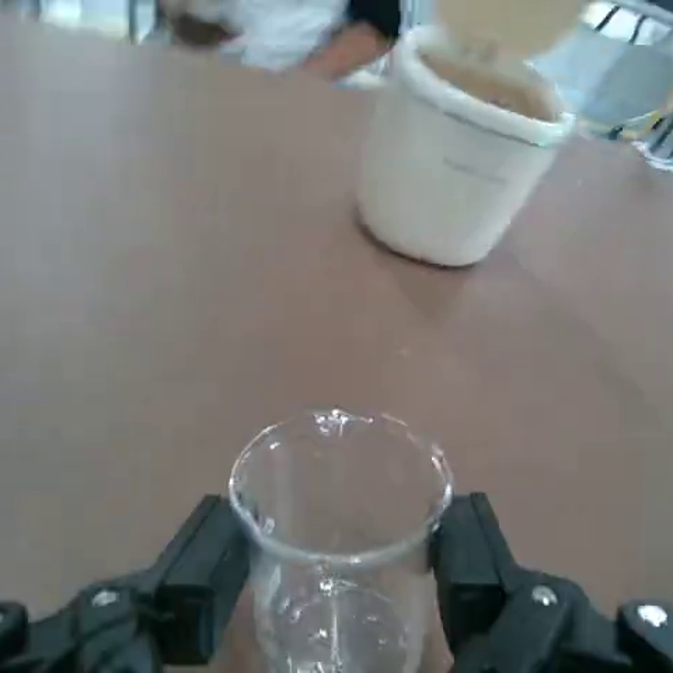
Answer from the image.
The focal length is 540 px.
> The cup located at (470,126) width in cm? Format: JSON
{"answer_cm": 12.9}
> How much distance separates the camera from the cup located at (470,126) in cm? Format: JSON
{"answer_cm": 34.8}
